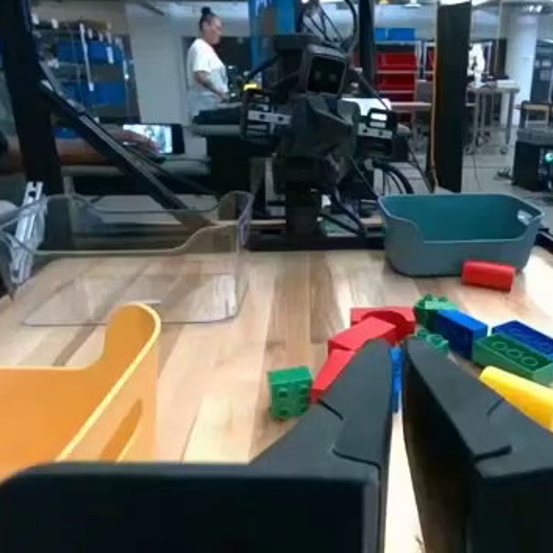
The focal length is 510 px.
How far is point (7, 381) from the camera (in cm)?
30.3
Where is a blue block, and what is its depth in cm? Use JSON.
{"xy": [514, 328], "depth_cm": 47.4}
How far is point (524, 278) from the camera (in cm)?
65.6
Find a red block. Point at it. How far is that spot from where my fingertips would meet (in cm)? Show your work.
Where the fingertips would meet: at (391, 361), depth ~ 10.9 cm
Red block: at (486, 274), depth ~ 62.0 cm
Ahead = object depth - fingertip depth = 62.0 - 10.9 = 51.1 cm
Right of the fingertips ~ 16.5 cm
Down from the fingertips ~ -1.9 cm
Distance = sqrt(ahead**2 + right**2 + down**2) = sqrt(51.1**2 + 16.5**2 + (-1.9)**2) = 53.7 cm
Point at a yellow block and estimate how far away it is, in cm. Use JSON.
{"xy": [539, 402], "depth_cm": 36.5}
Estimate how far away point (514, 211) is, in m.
0.744
